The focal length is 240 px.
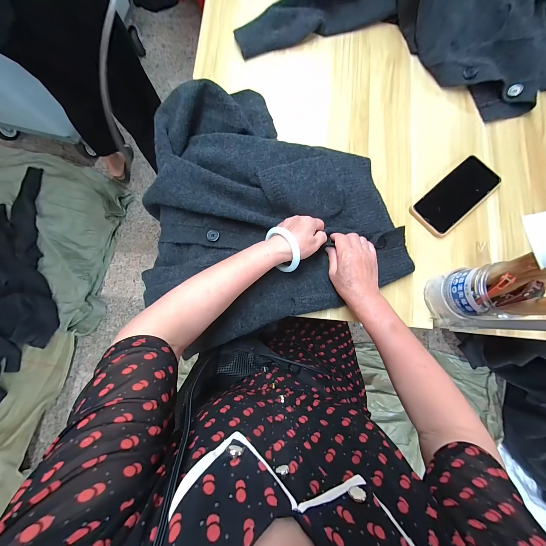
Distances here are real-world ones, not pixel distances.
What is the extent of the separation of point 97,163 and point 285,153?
135.2cm

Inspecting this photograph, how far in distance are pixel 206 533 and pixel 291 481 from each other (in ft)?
0.260

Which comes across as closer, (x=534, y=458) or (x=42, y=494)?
(x=42, y=494)

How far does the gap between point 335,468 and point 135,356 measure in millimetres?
206

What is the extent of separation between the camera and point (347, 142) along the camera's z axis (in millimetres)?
470

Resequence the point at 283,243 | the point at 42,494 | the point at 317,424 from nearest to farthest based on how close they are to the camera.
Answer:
the point at 42,494
the point at 317,424
the point at 283,243

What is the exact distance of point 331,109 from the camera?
48.9 cm

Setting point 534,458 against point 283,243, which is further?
point 534,458

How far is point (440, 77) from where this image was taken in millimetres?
460

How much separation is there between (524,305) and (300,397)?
275 millimetres

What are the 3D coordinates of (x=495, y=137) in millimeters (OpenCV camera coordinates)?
(420, -255, 449)

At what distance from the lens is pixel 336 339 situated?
526 mm

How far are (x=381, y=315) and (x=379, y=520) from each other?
0.725 ft

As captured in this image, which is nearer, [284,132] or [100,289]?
[284,132]

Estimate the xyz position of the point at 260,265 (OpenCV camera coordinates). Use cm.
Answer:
(-1.6, -0.9, 31.9)

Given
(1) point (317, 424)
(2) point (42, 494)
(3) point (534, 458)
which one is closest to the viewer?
(2) point (42, 494)

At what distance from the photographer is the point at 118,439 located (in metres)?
0.169

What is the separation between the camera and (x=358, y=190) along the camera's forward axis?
0.410 m

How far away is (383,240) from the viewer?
405 millimetres

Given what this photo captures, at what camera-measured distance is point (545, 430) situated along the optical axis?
2.924 ft

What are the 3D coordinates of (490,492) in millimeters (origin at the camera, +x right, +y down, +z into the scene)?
(186, 188, 204)

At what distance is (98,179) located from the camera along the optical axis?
1260 millimetres

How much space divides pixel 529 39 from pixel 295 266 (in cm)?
58.3
